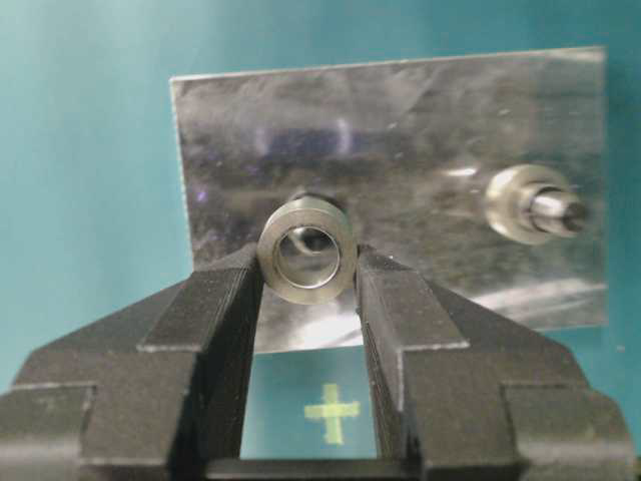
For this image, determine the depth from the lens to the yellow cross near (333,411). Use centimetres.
~26.7 cm.

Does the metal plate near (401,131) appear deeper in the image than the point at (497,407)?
Yes.

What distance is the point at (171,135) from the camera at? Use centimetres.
~24.7 cm.

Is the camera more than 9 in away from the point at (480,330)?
No.

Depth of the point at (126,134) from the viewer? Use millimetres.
~247 mm.

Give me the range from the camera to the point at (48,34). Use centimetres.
~24.0 cm.

